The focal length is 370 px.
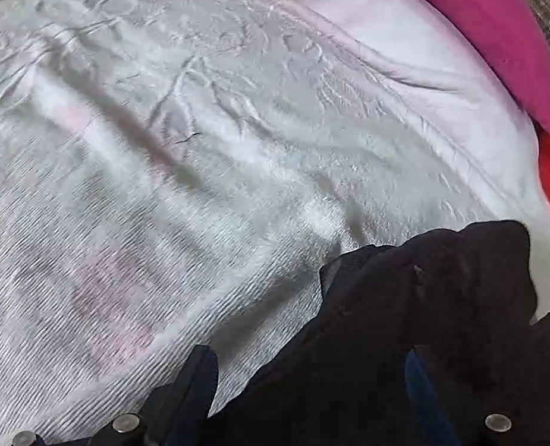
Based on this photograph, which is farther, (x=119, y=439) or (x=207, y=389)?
(x=207, y=389)

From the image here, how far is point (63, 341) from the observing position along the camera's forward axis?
137 mm

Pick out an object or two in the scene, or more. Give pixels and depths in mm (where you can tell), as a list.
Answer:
- black garment (430,301)
- magenta pillow (465,10): 387 mm

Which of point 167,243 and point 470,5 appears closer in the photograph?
point 167,243

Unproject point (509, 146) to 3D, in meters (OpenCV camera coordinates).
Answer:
(0.326, -0.117, 0.433)

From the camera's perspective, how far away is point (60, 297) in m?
0.145

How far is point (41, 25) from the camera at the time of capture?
8.55 inches

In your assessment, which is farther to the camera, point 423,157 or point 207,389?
point 423,157

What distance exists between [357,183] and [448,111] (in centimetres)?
25.8

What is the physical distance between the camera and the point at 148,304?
0.162 meters

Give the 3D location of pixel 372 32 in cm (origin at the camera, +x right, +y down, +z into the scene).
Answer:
(12.4, -26.0, 43.3)

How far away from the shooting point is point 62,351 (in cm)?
13.4

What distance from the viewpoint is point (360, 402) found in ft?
0.407

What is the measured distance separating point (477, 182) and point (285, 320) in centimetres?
33.4

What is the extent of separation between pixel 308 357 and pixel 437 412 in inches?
2.48

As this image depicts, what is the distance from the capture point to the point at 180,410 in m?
0.077

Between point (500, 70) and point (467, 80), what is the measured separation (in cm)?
5.8

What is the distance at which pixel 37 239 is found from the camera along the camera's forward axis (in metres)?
0.152
